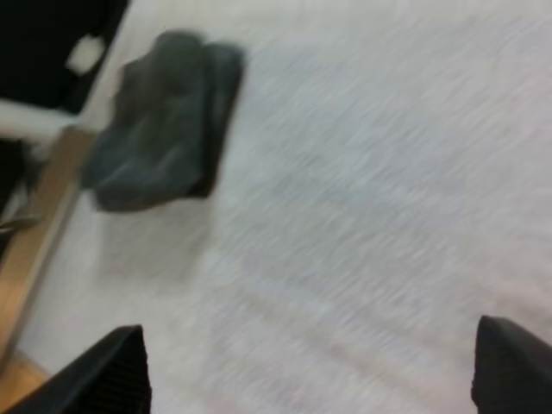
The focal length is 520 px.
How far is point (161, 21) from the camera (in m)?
0.63
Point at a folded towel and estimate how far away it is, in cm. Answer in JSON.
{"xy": [165, 121], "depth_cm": 49.9}
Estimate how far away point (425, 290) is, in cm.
35.1
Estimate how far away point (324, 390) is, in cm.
37.2
